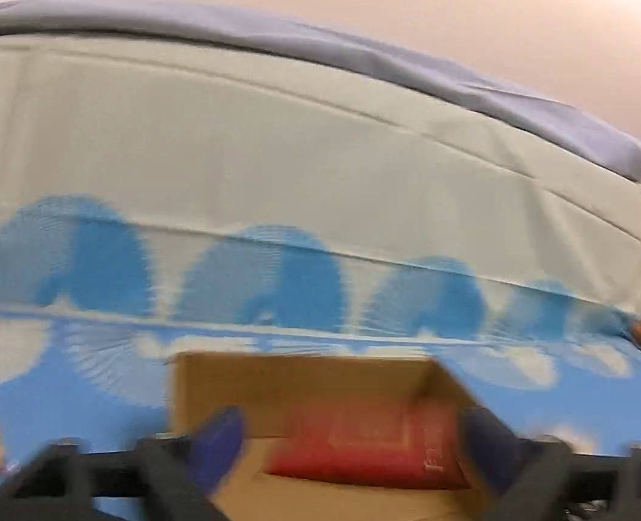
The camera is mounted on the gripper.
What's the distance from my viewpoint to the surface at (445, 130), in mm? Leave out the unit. 727
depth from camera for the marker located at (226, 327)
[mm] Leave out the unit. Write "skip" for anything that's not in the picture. skip
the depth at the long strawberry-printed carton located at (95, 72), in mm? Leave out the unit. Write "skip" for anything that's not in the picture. skip
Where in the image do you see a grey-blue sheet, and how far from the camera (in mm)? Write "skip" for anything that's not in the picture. (308, 43), 621 millimetres
